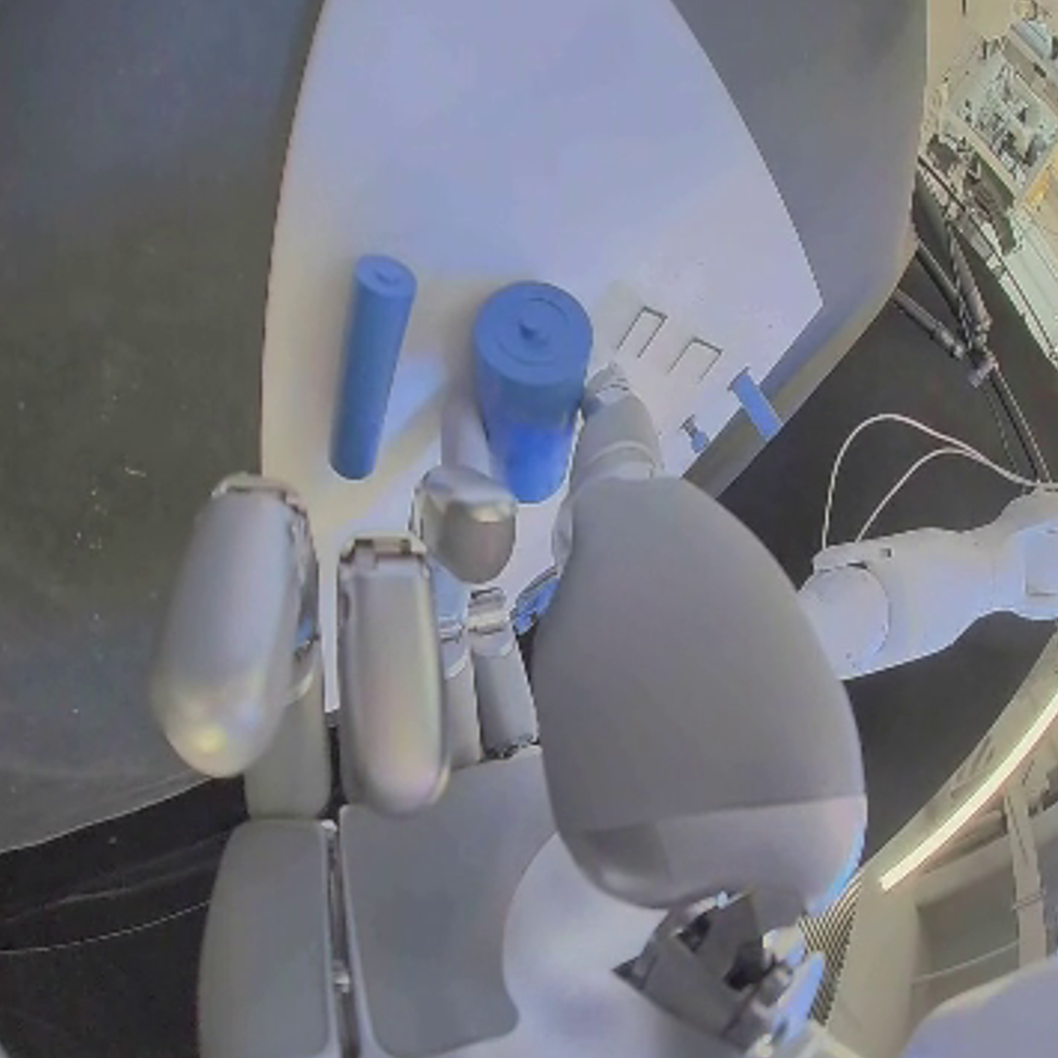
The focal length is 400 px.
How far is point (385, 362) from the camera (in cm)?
8.4
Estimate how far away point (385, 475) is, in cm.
13.4
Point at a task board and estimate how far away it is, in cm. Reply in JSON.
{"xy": [594, 73], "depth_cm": 7.4}
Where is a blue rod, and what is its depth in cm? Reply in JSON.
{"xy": [371, 359], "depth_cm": 8.1}
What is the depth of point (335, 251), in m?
0.074
